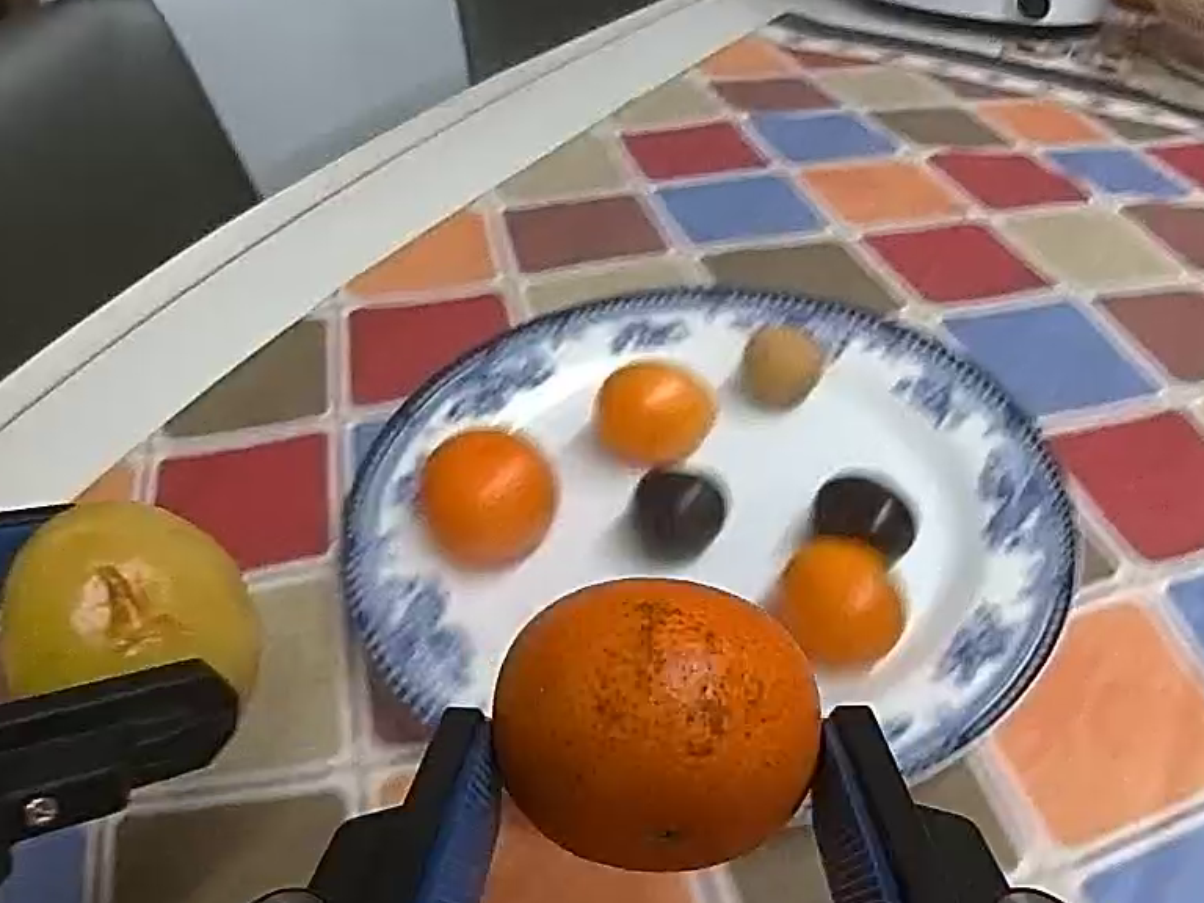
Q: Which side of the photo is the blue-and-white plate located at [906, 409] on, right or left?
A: right
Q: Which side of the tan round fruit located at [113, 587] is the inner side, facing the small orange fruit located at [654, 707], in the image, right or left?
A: right
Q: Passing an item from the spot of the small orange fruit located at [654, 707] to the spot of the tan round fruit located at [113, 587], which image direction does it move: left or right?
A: left
